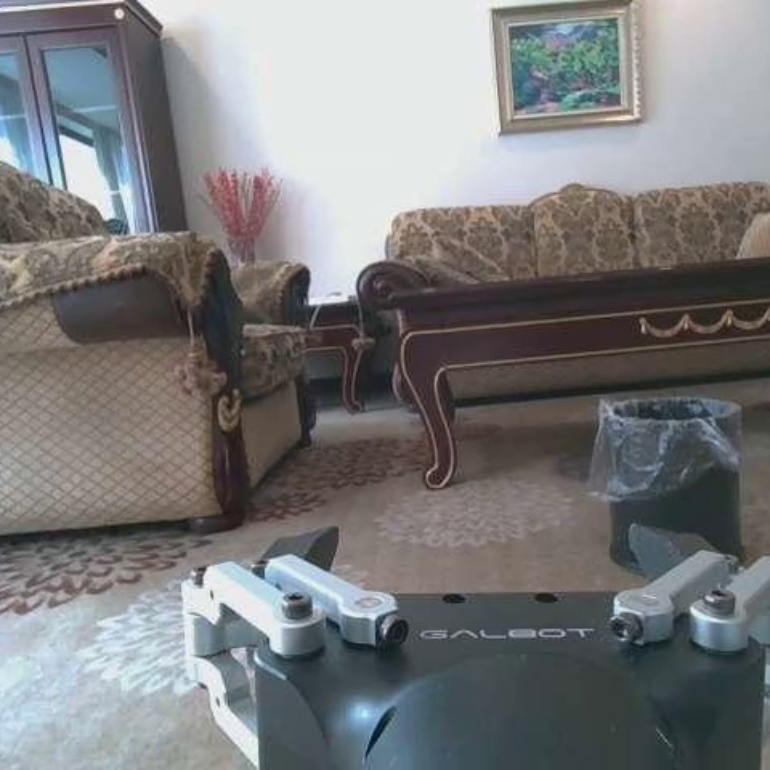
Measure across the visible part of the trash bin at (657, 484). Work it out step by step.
Real span ≈ 23.2 cm
Endpoints: (591, 485), (738, 483)
Span in pixels = √((738 - 591)² + (485 - 483)²) = 147 px
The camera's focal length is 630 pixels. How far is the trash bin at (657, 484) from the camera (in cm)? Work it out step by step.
Depth = focal length · real span / span in pixels = 630 · 23.2 / 147 = 99.4 cm
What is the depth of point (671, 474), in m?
0.985
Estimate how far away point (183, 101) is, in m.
3.424
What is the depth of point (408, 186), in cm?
352.3
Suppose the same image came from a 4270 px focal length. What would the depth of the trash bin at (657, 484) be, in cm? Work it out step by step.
Depth = focal length · real span / span in pixels = 4270 · 23.2 / 147 = 673.9 cm
